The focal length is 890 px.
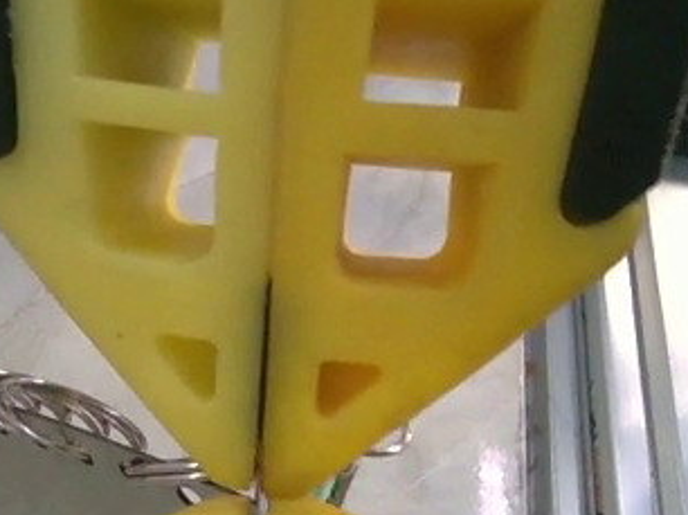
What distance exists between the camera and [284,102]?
59 mm

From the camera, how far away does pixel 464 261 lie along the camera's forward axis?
6.5 centimetres

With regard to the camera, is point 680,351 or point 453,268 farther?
point 680,351

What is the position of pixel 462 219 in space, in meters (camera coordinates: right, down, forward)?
(0.009, -0.003, 0.066)

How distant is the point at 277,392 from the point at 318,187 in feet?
0.06

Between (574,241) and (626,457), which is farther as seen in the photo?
(626,457)

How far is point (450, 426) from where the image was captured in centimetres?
25.8

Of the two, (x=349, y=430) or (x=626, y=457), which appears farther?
(x=626, y=457)

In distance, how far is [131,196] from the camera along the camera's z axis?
0.222ft

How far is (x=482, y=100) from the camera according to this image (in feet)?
0.21

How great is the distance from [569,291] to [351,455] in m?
0.02

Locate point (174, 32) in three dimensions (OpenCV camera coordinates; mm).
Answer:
(-13, -18, 68)

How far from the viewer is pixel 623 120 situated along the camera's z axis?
0.06 metres

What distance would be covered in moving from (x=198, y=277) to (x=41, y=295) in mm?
207

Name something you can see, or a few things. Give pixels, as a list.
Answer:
- keyring (201,471)

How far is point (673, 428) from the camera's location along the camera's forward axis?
0.27 m

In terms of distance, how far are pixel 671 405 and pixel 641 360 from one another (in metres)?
0.02

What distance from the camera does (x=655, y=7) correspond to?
5.5 centimetres
